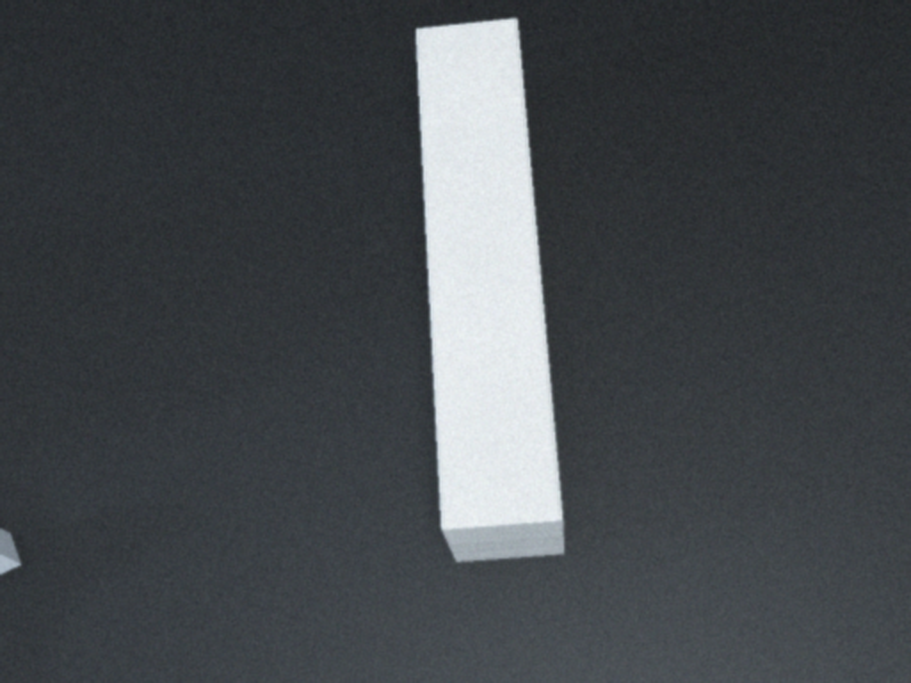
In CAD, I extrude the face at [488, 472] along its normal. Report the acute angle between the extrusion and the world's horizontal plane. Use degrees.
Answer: 90
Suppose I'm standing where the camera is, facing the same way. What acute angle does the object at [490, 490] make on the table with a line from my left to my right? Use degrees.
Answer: 87
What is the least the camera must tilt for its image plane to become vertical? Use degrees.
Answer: 67
